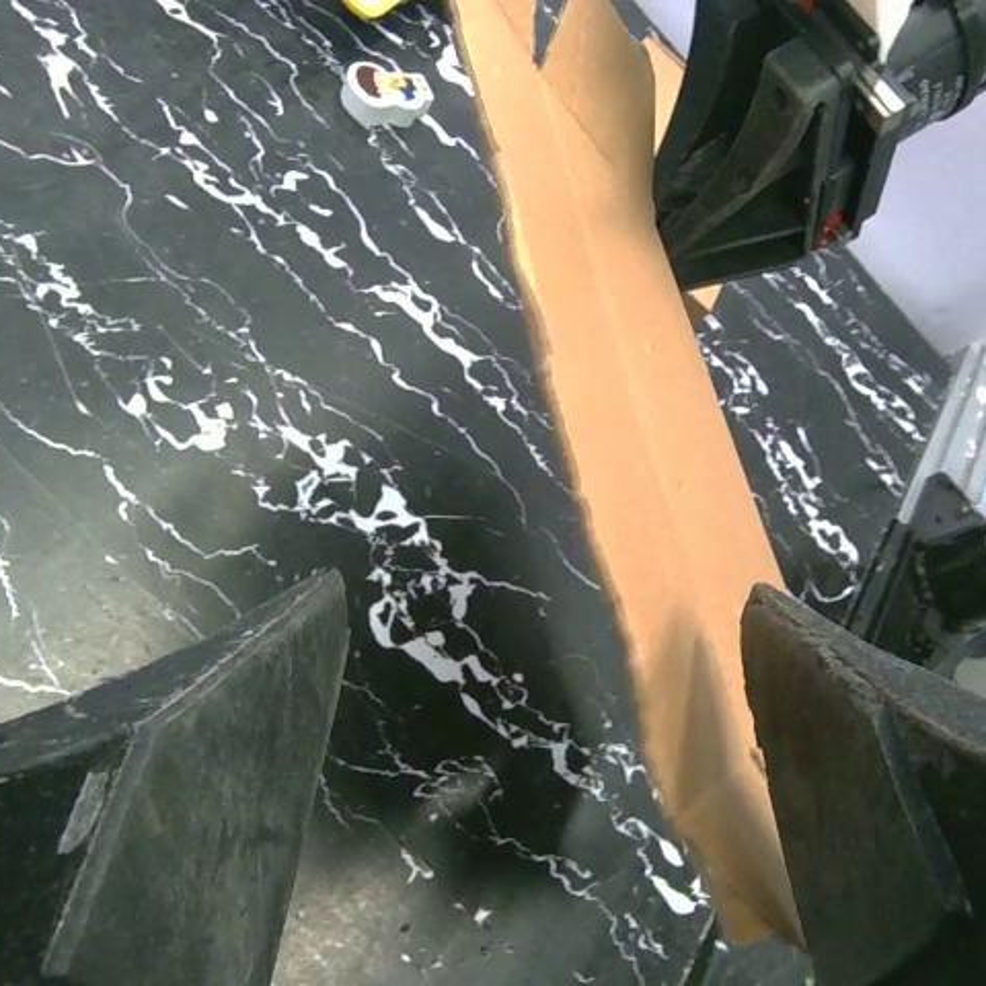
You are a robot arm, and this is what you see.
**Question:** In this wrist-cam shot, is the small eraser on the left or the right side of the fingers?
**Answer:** Left

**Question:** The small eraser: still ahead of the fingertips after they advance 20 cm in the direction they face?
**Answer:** Yep

